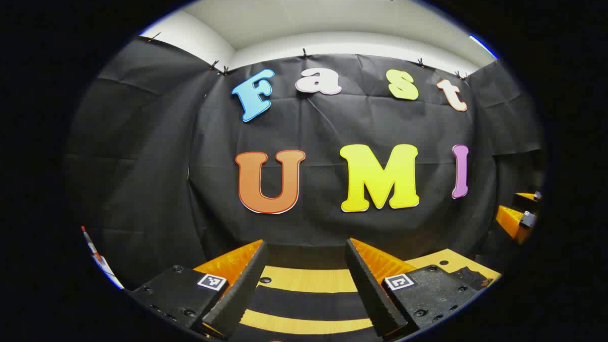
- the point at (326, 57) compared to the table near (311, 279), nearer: the table near (311, 279)
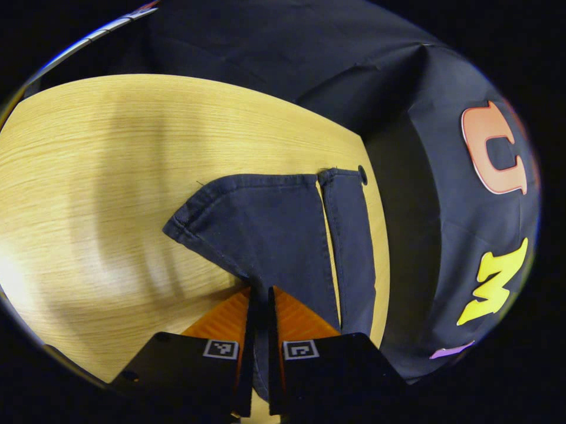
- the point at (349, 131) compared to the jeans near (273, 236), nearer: the jeans near (273, 236)
